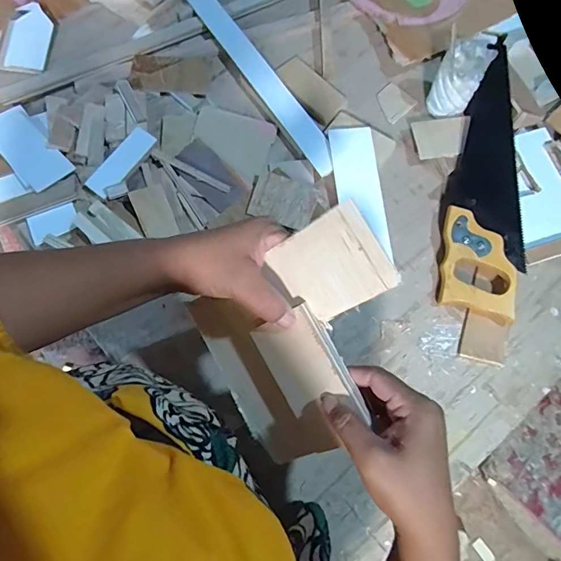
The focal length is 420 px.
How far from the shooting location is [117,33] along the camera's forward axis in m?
0.719

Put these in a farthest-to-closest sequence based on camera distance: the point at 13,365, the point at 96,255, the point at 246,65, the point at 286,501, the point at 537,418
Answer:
the point at 537,418
the point at 246,65
the point at 286,501
the point at 96,255
the point at 13,365

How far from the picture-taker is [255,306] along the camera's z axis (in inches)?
12.36

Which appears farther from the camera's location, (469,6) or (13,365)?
(469,6)

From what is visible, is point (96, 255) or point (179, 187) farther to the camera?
point (179, 187)

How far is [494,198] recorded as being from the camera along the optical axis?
593 mm

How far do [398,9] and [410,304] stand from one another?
503mm

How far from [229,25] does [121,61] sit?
188 millimetres

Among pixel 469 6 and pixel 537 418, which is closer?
pixel 469 6

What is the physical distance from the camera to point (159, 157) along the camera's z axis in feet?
2.069

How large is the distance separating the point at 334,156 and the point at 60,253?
0.418m

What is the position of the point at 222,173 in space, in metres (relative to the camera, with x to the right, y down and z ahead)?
(-0.087, -0.161, 0.634)

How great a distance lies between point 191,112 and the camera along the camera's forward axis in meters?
0.667

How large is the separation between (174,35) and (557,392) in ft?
3.869

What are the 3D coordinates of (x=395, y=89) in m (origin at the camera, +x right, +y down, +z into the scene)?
(0.185, -0.308, 0.680)

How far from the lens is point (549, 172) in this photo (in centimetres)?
60.7

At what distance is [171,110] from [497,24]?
543 mm

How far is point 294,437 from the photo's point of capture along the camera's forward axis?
0.368m

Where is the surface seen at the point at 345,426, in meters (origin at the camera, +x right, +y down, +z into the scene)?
(0.046, 0.103, 0.297)

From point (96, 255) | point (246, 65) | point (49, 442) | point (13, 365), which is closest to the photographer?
point (49, 442)

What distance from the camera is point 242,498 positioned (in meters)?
0.274

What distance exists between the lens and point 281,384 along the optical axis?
347 mm

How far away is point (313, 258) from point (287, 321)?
0.171ft
